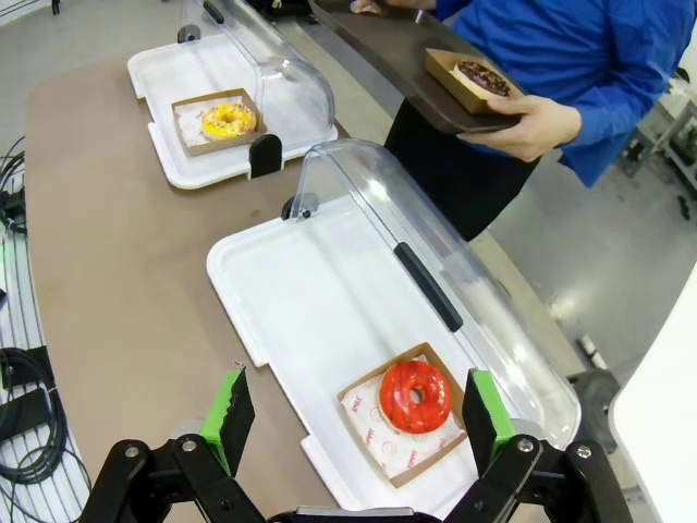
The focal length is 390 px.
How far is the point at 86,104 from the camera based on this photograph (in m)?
0.63

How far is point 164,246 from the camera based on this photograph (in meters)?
0.52

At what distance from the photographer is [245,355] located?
18.53 inches

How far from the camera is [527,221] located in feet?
6.72

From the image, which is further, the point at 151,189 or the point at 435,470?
the point at 151,189

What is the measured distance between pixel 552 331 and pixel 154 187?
70.21 inches

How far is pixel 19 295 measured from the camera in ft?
1.82

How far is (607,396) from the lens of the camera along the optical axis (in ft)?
3.76

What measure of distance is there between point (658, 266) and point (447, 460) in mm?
2781

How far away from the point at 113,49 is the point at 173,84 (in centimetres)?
213.6

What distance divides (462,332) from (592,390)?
1174mm

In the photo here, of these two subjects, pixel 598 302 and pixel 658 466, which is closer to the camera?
pixel 658 466

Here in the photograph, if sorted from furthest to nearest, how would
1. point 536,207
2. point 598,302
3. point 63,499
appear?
point 536,207 → point 598,302 → point 63,499

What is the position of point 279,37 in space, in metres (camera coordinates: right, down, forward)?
(-0.109, -0.363, 0.537)

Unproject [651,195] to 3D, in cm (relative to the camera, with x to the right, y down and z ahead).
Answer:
(267.6, -65.6, 271.4)

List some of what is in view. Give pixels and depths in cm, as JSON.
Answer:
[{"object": "red donut", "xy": [415, 394], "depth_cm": 46.2}]

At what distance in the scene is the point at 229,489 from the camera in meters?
0.07

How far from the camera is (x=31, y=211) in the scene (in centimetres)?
49.1
